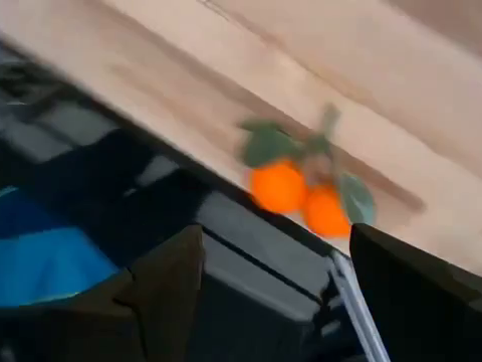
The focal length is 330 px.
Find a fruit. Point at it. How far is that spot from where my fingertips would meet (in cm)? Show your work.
Where the fingertips would meet: at (281, 236), depth ≈ 10.9 cm
Fruit: at (278, 182), depth ≈ 24.4 cm
Ahead = object depth - fingertip depth = 24.4 - 10.9 = 13.5 cm
Right of the fingertips ≈ 1.1 cm
Down from the fingertips ≈ -1.8 cm
Distance = √(ahead² + right² + down²) = √(13.5² + 1.1² + (-1.8)²) = 13.7 cm
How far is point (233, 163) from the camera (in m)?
0.292
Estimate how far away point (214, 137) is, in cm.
28.2
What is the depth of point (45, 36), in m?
0.298
